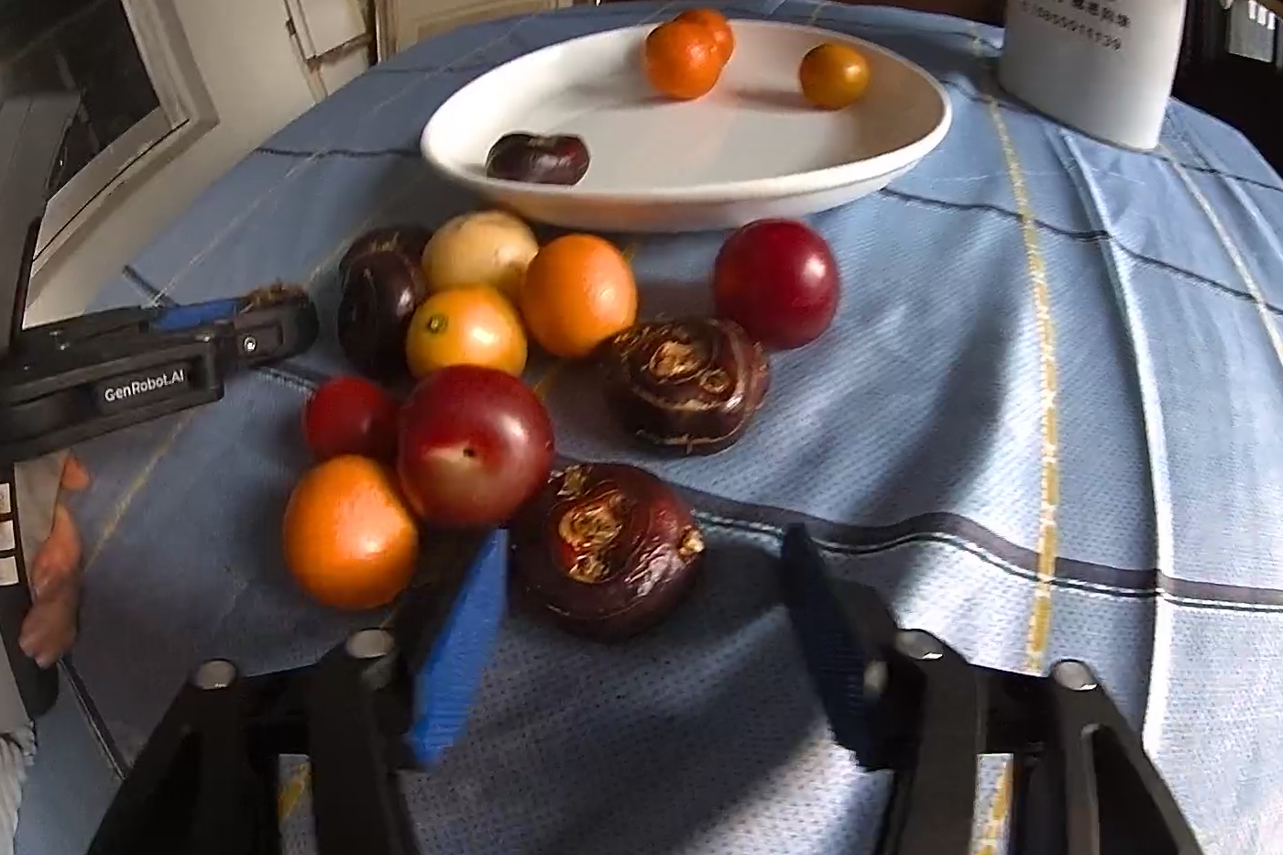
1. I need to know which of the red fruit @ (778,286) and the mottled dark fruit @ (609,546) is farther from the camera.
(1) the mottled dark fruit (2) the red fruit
2
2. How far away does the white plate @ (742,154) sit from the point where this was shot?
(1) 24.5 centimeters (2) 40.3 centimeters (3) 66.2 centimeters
1
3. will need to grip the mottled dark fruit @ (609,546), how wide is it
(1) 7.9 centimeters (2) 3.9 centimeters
2
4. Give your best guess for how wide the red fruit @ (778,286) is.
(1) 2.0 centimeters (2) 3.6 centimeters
2
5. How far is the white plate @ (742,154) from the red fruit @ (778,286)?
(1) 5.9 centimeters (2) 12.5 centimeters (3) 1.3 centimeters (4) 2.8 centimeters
2
